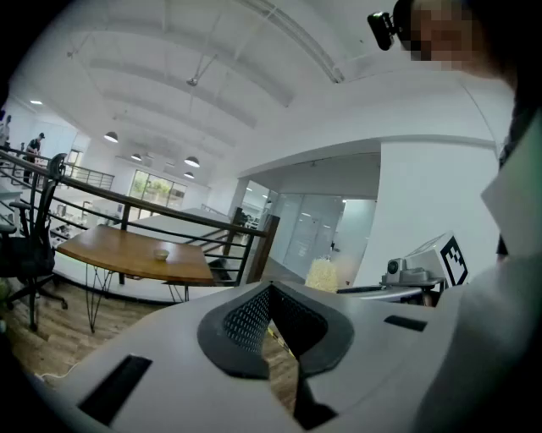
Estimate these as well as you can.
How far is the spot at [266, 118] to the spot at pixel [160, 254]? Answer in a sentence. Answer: Measured point to point, the spot at [266, 118] and the spot at pixel [160, 254] are 3.52 m apart.
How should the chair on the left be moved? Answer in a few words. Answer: Roll it gently, avoiding the railing
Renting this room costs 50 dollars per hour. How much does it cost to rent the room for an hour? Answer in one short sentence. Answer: It costs 50 dollars per hour.
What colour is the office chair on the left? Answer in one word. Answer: Black
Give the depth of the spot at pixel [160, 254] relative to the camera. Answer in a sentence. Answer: In camera coordinates, the spot at pixel [160, 254] has a depth of 0.70 m.
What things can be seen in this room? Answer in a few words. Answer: Table, chair, railing, hanging lamps, glass panels, person
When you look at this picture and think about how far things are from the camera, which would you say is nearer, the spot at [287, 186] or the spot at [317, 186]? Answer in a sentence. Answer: Between the spot at [287, 186] and the spot at [317, 186], the one closer to the camera is the spot at [317, 186].
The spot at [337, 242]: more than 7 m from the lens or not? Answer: No.
